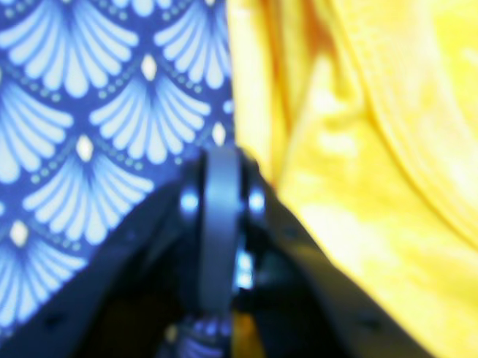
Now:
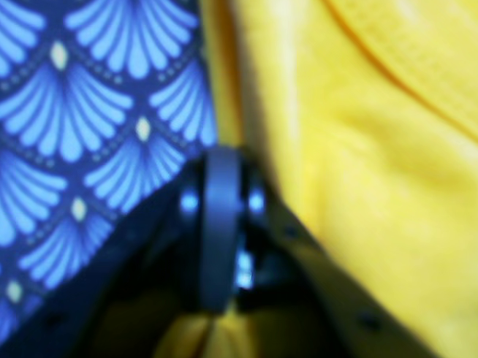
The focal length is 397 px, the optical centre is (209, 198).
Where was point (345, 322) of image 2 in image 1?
on the gripper
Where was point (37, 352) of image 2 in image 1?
on the gripper
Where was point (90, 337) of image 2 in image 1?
on the gripper
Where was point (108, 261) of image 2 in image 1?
on the gripper
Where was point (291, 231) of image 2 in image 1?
on the gripper
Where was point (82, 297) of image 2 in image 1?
on the gripper
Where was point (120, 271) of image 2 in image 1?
on the gripper
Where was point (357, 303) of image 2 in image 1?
on the gripper
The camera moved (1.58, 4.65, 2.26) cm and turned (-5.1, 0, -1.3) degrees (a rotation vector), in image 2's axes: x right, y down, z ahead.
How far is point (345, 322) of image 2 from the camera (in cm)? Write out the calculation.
In image 1: it moves with the camera, so can't triangulate
Estimated depth ≈ 6.4 cm
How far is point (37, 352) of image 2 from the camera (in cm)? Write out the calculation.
In image 1: it moves with the camera, so can't triangulate
Estimated depth ≈ 5.8 cm
